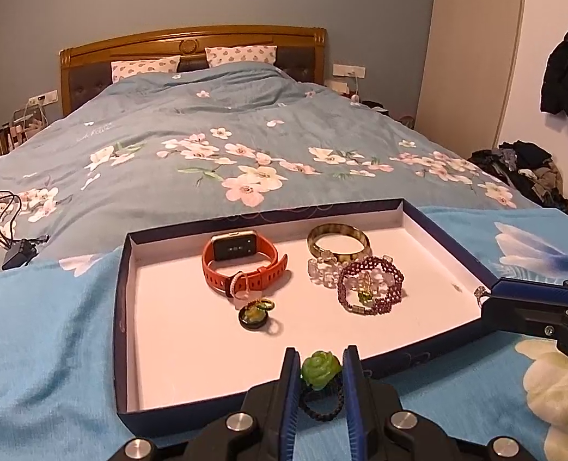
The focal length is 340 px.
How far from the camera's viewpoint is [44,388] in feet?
0.548

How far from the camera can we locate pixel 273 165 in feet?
2.257

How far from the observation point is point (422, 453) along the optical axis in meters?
0.058

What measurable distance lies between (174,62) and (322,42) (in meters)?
0.982

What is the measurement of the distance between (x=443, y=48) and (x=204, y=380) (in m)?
2.679

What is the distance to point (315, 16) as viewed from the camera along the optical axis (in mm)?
1996

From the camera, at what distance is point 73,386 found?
0.176m

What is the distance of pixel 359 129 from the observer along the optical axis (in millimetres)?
1146

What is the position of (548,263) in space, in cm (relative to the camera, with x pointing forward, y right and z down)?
(31.8, 32.2, 3.1)

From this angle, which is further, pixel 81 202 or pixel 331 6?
pixel 331 6

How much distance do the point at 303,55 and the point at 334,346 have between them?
2.212 metres

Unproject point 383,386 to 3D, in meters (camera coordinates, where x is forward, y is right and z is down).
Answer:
(0.091, 0.030, 0.047)

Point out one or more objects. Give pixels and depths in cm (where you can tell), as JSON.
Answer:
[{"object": "small green ring", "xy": [256, 315]}, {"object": "orange watch", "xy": [242, 262], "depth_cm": 30.2}, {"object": "maroon beaded bracelet", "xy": [370, 284]}, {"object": "bangle", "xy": [337, 244]}, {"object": "blue blanket", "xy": [16, 368]}, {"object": "tray", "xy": [125, 303], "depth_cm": 22.9}]

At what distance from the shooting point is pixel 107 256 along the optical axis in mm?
296

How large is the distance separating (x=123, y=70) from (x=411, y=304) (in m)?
2.119

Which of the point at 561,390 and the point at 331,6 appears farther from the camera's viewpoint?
the point at 331,6

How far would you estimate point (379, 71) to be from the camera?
7.554ft

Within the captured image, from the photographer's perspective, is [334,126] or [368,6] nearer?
[334,126]
